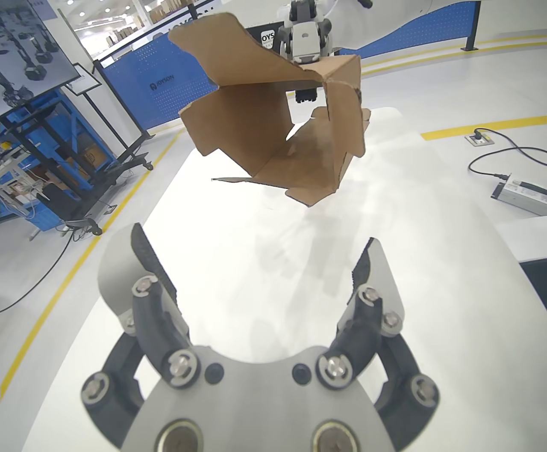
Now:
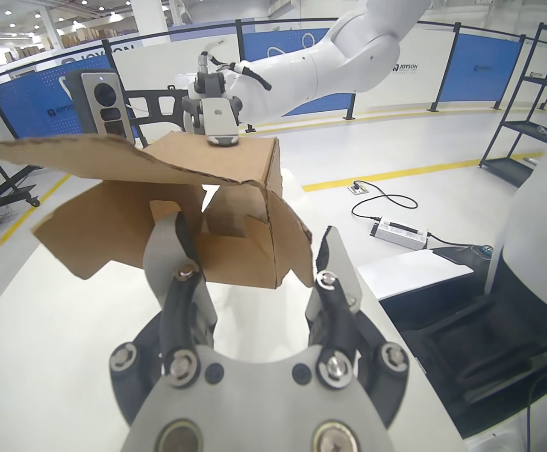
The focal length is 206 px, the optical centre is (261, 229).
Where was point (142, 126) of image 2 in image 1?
hidden
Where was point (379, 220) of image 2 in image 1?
[507, 178]
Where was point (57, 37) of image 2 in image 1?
[145, 14]
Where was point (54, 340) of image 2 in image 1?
[187, 255]
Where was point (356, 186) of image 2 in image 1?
[478, 136]
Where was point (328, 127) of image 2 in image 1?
[441, 61]
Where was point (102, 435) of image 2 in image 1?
[226, 324]
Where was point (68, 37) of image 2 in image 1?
[155, 12]
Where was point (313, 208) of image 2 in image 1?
[427, 148]
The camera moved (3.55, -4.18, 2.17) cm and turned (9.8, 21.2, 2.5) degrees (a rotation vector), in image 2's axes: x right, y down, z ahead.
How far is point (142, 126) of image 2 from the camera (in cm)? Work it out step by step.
Same point in image 1: hidden, so can't triangulate
Depth by eye: about 256.4 cm
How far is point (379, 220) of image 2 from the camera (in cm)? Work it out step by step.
Same point in image 1: (507, 178)
Lens distortion: too large to triangulate
Depth by eye: about 122.8 cm
